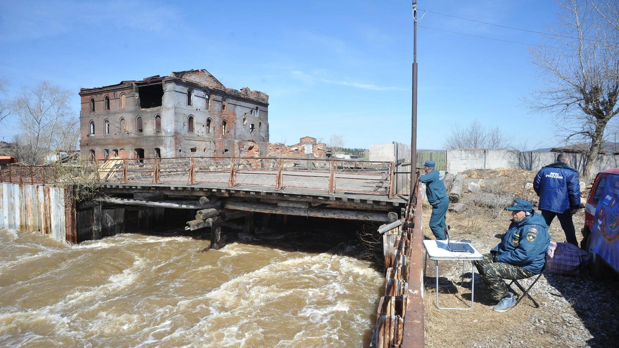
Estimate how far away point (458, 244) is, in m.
4.168
